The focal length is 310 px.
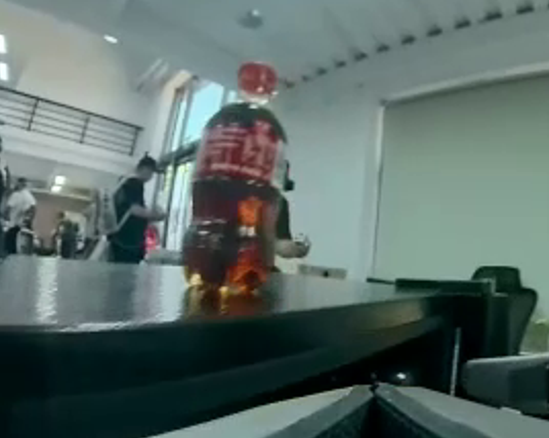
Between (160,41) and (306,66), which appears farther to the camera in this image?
(306,66)

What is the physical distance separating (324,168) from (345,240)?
741 millimetres

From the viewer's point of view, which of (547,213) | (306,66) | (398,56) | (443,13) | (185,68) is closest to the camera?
(547,213)

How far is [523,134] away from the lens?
5.514 feet

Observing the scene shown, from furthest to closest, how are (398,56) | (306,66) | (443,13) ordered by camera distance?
(306,66), (398,56), (443,13)

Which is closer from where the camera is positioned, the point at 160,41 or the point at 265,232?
the point at 265,232

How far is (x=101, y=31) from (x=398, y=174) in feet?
8.760

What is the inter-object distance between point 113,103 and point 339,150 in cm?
530.9

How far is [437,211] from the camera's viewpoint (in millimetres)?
2140

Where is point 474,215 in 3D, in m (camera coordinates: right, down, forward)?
(1.417, -0.031, 1.906)

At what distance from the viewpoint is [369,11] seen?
78.45 inches

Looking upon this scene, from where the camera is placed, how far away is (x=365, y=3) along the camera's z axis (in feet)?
6.306

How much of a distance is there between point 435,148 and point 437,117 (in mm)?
276

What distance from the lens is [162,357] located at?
114 millimetres

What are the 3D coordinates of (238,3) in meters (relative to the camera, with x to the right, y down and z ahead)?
(-0.349, -1.642, 2.169)

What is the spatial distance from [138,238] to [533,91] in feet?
11.768

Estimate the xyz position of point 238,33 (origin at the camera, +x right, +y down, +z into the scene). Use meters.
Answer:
(-0.375, -1.608, 2.556)

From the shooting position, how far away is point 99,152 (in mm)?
6133

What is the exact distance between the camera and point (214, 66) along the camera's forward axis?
2.809m

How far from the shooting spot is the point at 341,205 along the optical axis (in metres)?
2.671

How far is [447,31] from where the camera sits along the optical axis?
6.432 feet

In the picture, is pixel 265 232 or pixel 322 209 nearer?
pixel 265 232

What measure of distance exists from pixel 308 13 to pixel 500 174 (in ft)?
6.266
